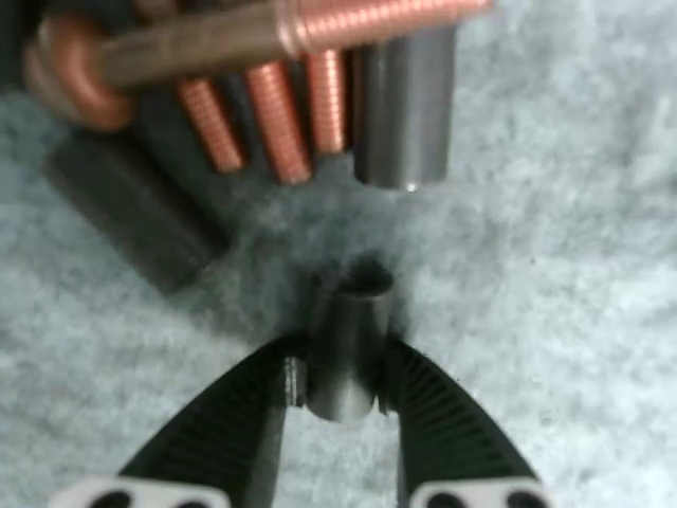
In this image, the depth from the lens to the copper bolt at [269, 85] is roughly eighty-six millimetres.
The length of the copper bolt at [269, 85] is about twenty-two millimetres.
